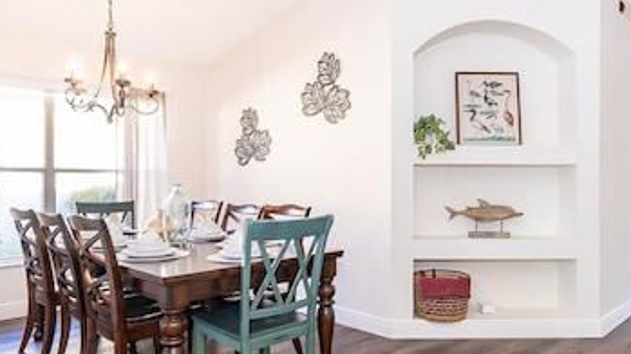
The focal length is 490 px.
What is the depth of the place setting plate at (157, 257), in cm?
243.2
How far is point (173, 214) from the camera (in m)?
2.902
